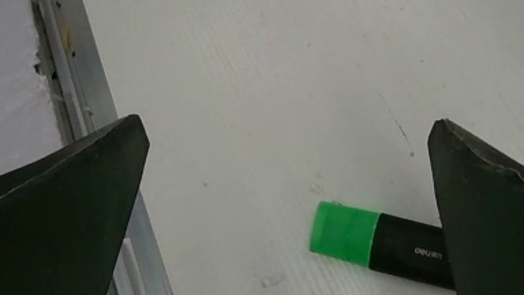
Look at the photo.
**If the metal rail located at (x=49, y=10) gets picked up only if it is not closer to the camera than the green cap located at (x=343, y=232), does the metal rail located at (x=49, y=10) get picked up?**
yes

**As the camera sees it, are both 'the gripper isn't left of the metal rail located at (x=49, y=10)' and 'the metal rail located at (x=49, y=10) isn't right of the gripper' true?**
yes

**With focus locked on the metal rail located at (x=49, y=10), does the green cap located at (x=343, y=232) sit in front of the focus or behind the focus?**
in front of the focus

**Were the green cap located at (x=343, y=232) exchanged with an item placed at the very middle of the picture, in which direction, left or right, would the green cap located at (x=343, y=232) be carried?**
left

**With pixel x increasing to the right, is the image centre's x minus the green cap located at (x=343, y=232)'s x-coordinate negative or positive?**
negative

